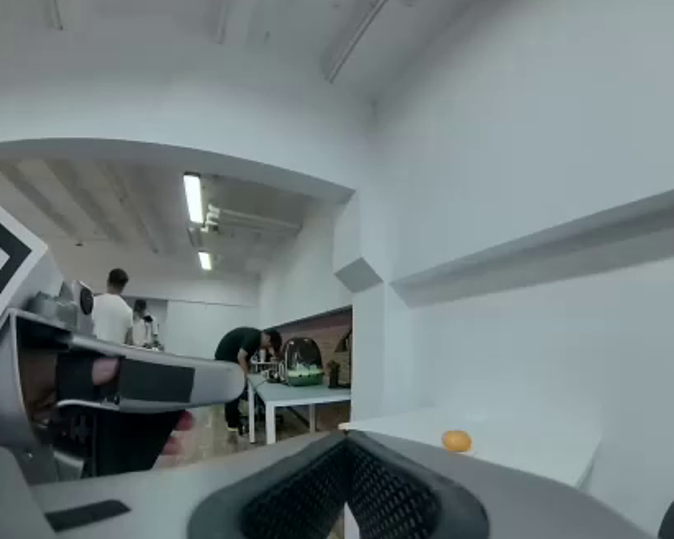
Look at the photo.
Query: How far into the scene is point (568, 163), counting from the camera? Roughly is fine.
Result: 0.6 metres
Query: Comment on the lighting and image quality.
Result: Dim indoor lighting, slightly soft, with wide-angle distortion.
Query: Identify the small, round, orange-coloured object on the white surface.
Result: It looks like an orange or a similar citrus fruit.
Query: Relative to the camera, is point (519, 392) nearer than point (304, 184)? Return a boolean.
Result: True
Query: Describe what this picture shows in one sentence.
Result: A wide-angle view past a gripper shows a white-walled workspace with an orange, rounded object on a white table, and people in the background, one of them bending over another table.
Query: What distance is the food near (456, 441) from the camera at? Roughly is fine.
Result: 0.6 metres
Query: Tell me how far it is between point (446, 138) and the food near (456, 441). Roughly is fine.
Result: 1.4 metres
